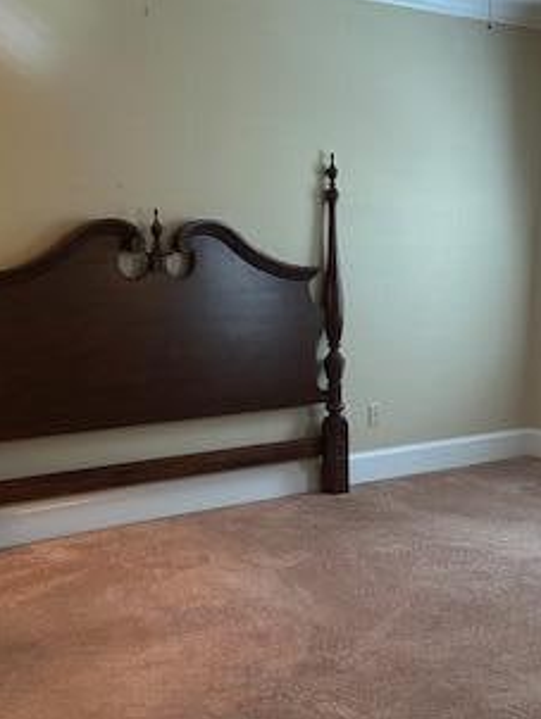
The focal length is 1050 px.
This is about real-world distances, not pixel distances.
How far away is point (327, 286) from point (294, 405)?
0.60 m

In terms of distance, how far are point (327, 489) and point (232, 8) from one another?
2.30m

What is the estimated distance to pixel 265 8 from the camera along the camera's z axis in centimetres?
487

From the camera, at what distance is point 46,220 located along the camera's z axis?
4326 mm

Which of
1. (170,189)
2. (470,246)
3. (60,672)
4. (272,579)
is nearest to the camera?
(60,672)

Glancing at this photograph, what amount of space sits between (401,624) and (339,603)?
27 cm

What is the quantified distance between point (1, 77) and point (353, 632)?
2.52 m

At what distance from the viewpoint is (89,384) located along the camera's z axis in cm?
438

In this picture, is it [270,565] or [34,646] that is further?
[270,565]

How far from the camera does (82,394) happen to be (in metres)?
4.37

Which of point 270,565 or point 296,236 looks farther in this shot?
point 296,236

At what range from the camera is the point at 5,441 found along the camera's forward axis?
13.9 feet

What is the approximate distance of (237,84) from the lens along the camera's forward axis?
481 cm

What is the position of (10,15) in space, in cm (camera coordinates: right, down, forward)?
(-102, -134, 417)

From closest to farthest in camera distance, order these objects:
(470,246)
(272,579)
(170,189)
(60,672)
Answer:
(60,672), (272,579), (170,189), (470,246)

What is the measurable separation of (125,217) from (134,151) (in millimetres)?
287

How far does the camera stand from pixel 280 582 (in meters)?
3.91

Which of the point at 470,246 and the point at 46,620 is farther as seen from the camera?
the point at 470,246

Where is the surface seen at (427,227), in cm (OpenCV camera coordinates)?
(83, -69, 559)

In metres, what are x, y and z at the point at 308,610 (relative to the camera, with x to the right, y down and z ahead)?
(0.13, 0.88, 3.63)

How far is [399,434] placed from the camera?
5.63m

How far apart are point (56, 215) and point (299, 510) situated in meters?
1.74

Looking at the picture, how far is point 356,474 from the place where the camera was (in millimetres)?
5421
